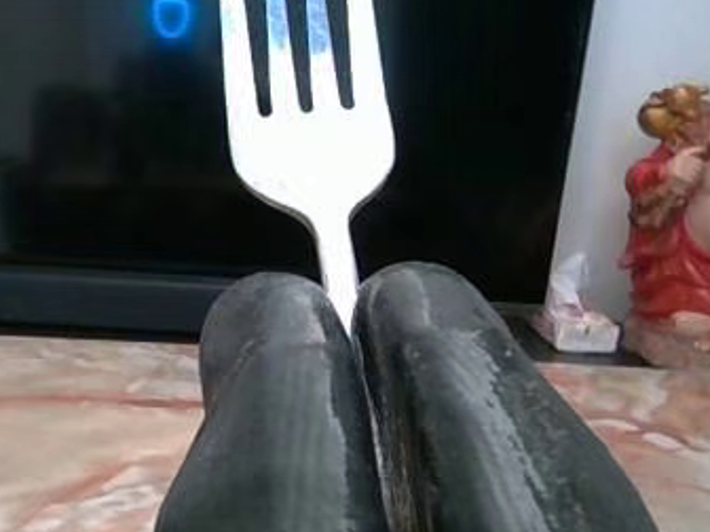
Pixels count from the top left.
How far is the spot at (685, 391) from me, looking through this camera? (Unit: mm) Leave out the unit.
=> 788
Which is nearer in depth, the spot at (582, 370) or the fork at (311, 153)?
=> fork at (311, 153)
Give me the direct distance from the fork at (311, 153) to the spot at (582, 370). (Unit: mm) Leave out the unit.
=> 736
How far from the camera would you say the spot at (36, 381) is? (Unit: mm) Leave out the unit.
=> 656
Please report the distance between the lens and the spot at (176, 408). (Unit: mm) Leave out the unit.
=> 625
Say the depth of the spot at (689, 438). (Unit: mm) Leave out the unit.
=> 673
